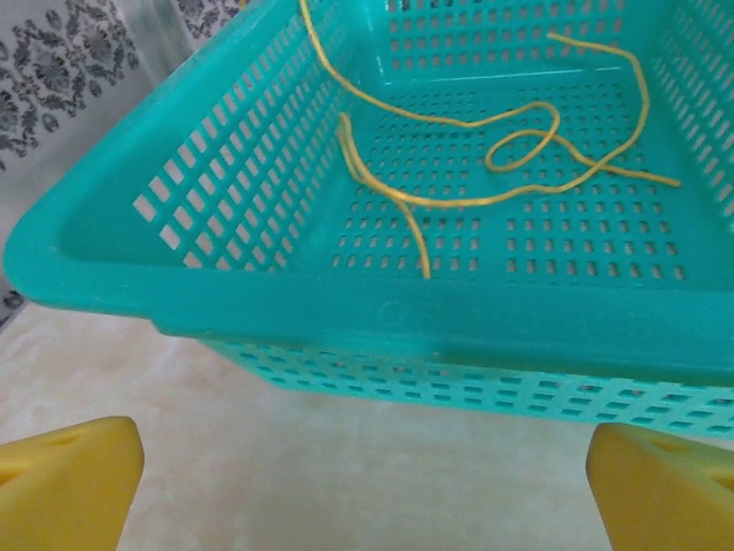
<question>Estimate the true distance between the surface at (275, 513) and the surface at (280, 223). (in meters) A rough figure will do. Format: JSON</question>
<answer>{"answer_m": 0.13}</answer>
<question>Estimate the true distance between the surface at (130, 222) and the surface at (461, 382). (in meters) A rough figure will do. Format: JSON</question>
<answer>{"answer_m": 0.12}</answer>
<question>Estimate the true distance between the surface at (469, 513) and the surface at (304, 317). (in meters) A rough figure will do. Format: JSON</question>
<answer>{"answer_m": 0.11}</answer>
<question>How far away from the viewer does the surface at (275, 513) sit in meters? A rough figure will do. Format: JSON</question>
<answer>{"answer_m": 0.16}</answer>
<question>Please report the distance between the lens and the surface at (280, 223). (in meters) A rough figure will do. Format: JSON</question>
<answer>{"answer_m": 0.23}</answer>
